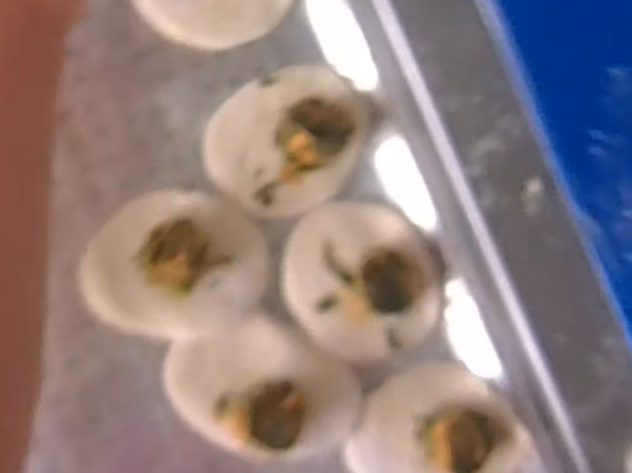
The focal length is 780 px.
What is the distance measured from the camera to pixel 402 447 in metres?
0.457

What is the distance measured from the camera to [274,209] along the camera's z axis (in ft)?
1.510

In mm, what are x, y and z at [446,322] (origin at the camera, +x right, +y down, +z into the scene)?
(77, 51, 469)

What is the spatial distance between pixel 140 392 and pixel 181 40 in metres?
0.207

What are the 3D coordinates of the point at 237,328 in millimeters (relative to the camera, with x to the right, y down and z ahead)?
(-46, 54, 451)

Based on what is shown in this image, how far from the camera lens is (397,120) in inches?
18.24

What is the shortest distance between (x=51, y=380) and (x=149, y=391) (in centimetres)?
5.6

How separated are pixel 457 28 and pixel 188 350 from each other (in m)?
0.238

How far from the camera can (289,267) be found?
1.506ft

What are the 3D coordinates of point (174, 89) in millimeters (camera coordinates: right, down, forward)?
(-83, -87, 459)

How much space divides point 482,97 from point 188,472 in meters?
0.273

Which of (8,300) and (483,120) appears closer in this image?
(8,300)

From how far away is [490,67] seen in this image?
17.64 inches

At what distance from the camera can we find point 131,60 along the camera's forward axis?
45.5cm

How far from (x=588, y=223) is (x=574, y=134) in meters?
0.052

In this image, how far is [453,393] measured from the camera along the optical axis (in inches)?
17.90

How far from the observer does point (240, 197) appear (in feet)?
1.488

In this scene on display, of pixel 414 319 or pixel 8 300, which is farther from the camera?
pixel 414 319

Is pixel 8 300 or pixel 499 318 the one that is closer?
pixel 8 300

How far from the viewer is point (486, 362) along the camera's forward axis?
1.521 ft

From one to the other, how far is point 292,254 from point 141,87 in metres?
0.133
